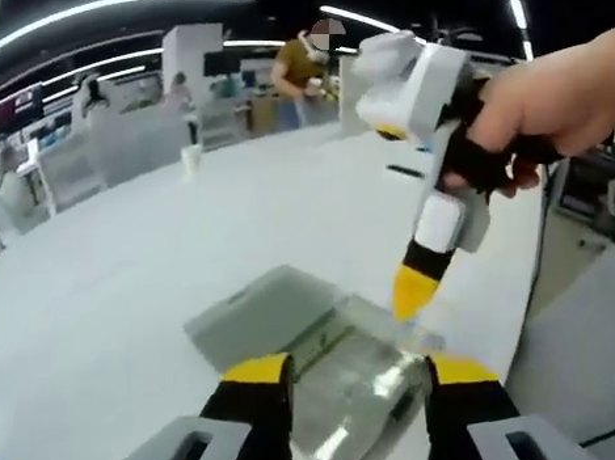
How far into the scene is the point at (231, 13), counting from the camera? Roughly 13.6 feet
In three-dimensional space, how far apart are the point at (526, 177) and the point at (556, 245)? Roughly 8.0 feet
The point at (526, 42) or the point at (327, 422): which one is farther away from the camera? The point at (526, 42)
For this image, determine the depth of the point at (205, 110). Roughly 8.8 feet
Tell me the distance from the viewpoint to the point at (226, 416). Roughly 0.2 feet
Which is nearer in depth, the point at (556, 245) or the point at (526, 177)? The point at (526, 177)
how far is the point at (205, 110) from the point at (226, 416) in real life Roughly 10.2 feet
